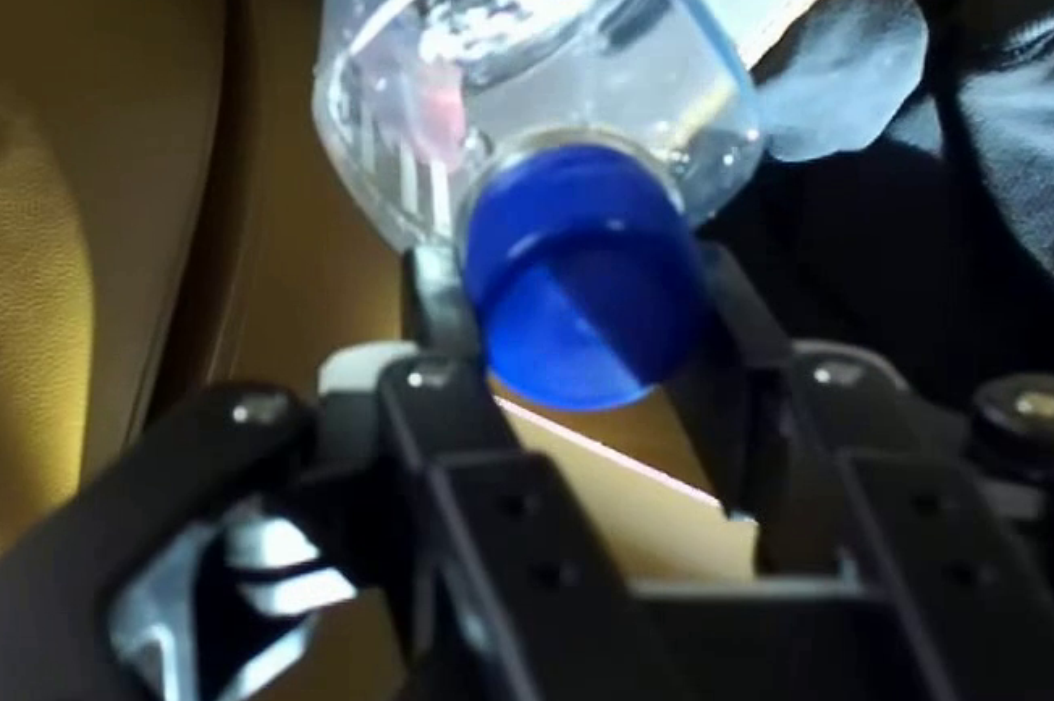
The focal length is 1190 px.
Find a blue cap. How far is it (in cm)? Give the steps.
Pixel: (579, 265)
Edges: (543, 152), (625, 404)
Apparent size = sqrt((625 - 543)^2 + (404 - 152)^2) = 265 px
Real size: about 3.5 cm
Depth = focal length * real size / apparent size = 1190 * 3.5 / 265 = 15.7 cm
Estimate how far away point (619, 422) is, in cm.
43.9
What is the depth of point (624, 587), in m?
0.089
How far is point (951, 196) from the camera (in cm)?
43.4
